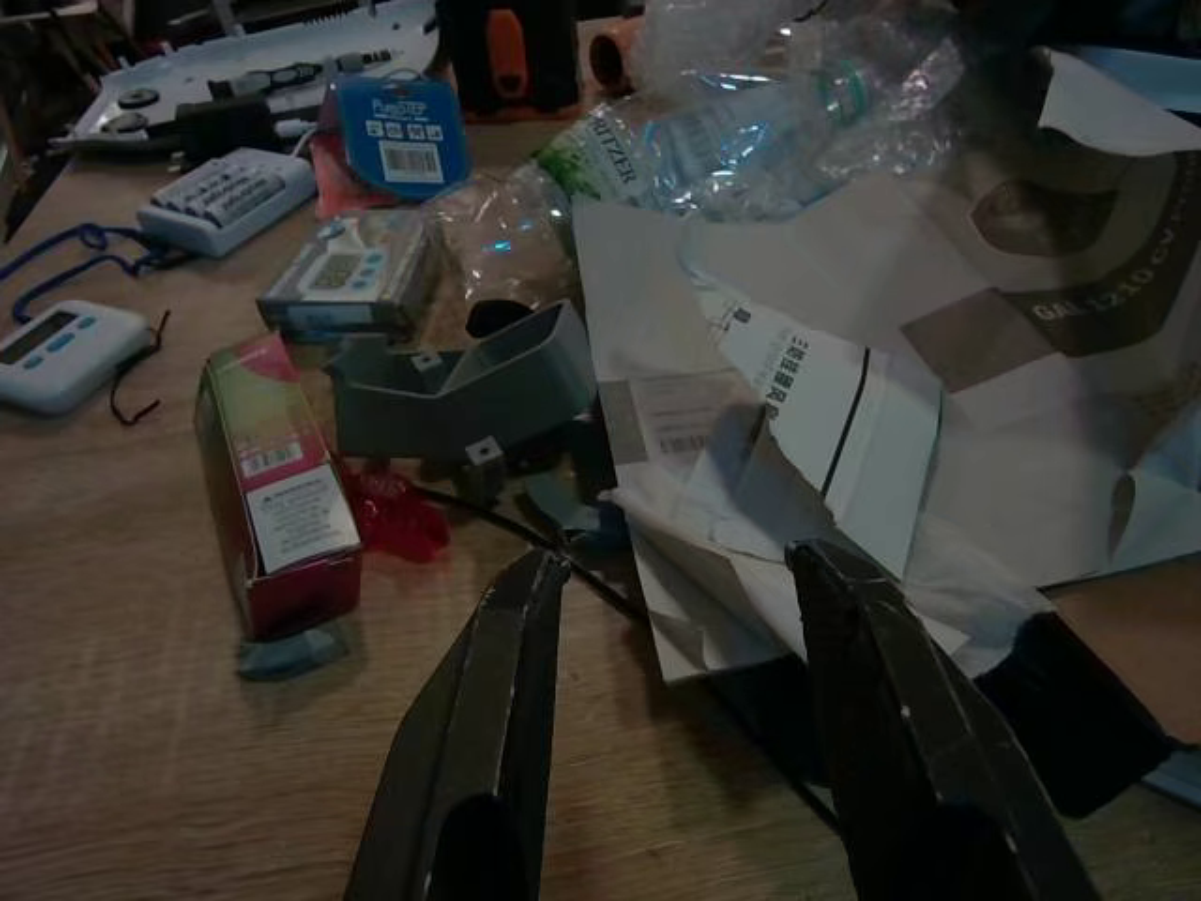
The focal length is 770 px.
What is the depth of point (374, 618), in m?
0.241
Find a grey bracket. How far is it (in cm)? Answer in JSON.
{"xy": [470, 383], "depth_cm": 25.2}
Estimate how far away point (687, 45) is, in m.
0.370
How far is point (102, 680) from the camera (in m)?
0.233
